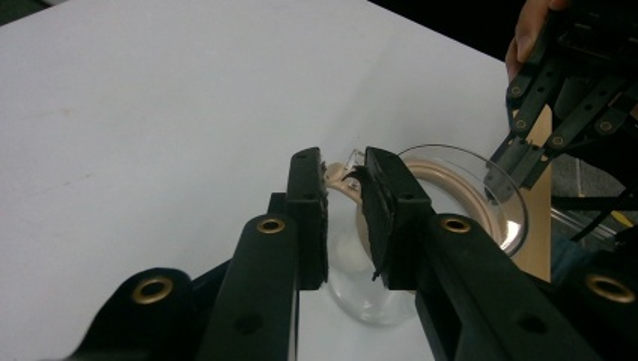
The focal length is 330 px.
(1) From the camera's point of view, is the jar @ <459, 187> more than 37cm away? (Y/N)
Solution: N
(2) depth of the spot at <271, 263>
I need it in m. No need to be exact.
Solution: 0.06m
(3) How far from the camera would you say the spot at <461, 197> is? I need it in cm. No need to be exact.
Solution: 20cm
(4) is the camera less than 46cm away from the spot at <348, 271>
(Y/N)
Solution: Y
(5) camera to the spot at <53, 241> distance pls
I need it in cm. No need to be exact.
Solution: 21cm
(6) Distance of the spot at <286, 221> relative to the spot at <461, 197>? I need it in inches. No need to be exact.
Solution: 6in
